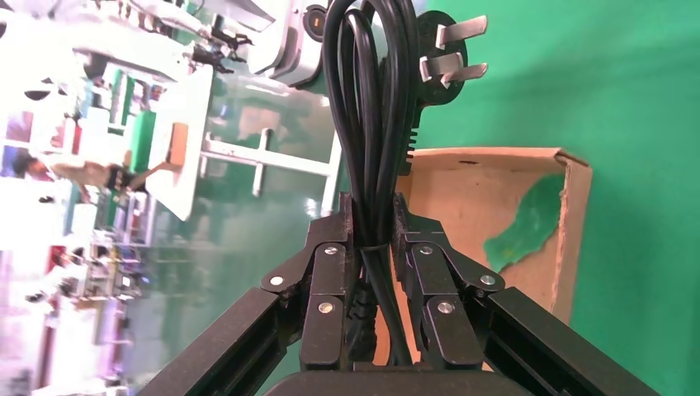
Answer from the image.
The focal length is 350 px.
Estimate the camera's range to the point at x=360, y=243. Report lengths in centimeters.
15.0 cm

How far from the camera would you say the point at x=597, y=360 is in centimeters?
7.8 cm

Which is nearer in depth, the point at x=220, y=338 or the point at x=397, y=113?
the point at x=220, y=338

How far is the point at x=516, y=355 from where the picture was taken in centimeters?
9.3 cm

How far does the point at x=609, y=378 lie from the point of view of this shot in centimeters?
7.4 cm

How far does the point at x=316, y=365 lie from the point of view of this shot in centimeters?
7.6 cm

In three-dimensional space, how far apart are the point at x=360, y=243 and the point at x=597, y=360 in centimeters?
8.8 cm

